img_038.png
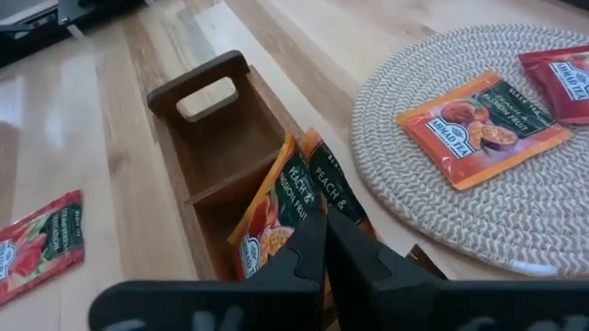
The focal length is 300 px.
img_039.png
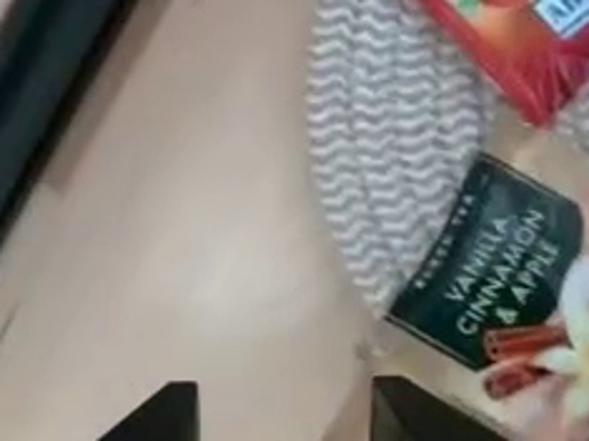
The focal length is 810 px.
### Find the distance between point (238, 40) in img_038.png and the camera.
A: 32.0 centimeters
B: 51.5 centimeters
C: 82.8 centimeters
A

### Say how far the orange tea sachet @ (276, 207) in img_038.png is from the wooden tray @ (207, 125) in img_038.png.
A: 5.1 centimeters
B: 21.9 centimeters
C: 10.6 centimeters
C

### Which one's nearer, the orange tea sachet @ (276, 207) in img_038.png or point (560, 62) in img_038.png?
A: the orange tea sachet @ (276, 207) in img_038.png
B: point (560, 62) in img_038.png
A

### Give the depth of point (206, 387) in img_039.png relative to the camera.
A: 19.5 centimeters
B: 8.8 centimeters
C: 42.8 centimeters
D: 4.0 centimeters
A

